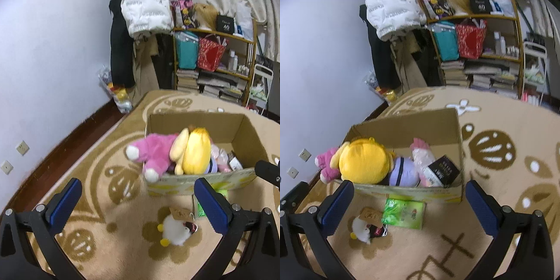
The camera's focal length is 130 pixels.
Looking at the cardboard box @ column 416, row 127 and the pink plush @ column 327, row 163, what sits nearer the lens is the pink plush.
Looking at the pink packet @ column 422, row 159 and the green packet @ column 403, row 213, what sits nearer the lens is the green packet.
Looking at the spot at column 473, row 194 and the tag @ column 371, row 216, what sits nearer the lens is the spot at column 473, row 194.
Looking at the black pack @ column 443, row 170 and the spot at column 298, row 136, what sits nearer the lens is the black pack @ column 443, row 170.
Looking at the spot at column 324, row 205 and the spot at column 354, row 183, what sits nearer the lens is the spot at column 324, row 205.
